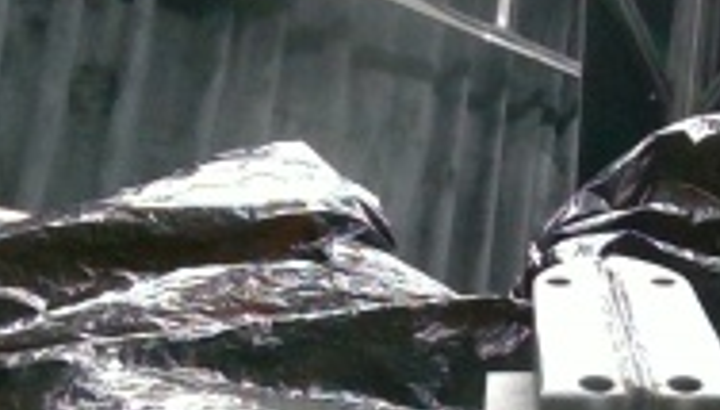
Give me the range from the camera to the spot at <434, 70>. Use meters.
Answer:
2.536 m from the camera.
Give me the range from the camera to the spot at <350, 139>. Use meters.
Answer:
2.389 m from the camera.
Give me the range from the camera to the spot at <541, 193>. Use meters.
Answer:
2.649 m from the camera.
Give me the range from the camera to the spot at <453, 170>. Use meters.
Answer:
2.525 m from the camera.
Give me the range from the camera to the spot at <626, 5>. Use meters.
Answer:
1.613 m from the camera.
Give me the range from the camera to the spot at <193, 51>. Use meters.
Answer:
2.220 m from the camera.
